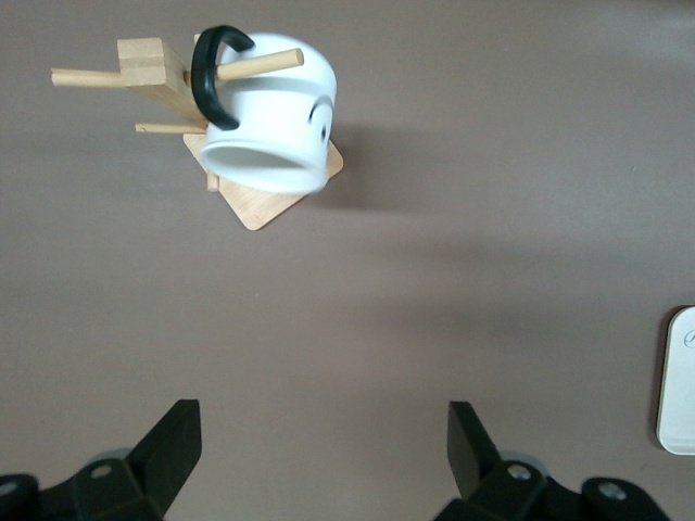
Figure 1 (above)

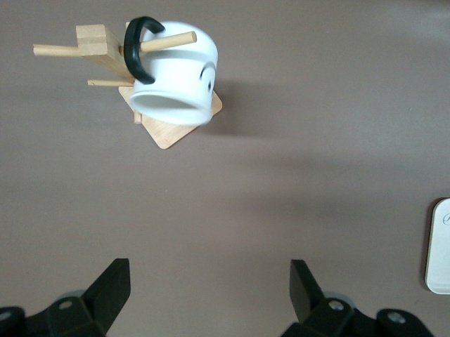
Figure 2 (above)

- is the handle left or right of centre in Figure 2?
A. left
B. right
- A
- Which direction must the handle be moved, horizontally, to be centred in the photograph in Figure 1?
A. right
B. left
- A
